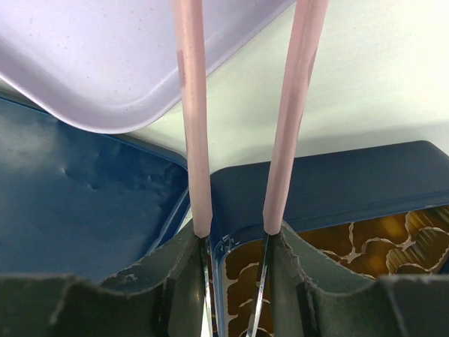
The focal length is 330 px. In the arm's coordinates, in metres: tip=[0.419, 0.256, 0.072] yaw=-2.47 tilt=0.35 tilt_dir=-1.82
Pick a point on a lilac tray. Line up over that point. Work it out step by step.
Lilac tray: pixel (81, 52)
Spot straight below the gripper: (209, 149)
Error right in the picture ≈ -0.055 m
Error up in the picture ≈ 0.061 m
Picture right, in the arm's axes = (cos(yaw), sin(yaw)) = (cos(-2.47), sin(-2.47)) = (-0.783, -0.622)
Picture up, in the arm's axes = (-sin(yaw), cos(yaw)) = (0.622, -0.783)
Move = error right * picture right + error up * picture up = -0.055 * (-0.783, -0.622) + 0.061 * (0.622, -0.783) = (0.081, -0.014) m
Goal = tip + move = (0.419, 0.256) + (0.081, -0.014) = (0.500, 0.242) m
Length of the move = sqrt(0.081^2 + (-0.014)^2) = 0.082 m
Lined up before the move (within 0.02 m)? 0.082 >= 0.02, so no
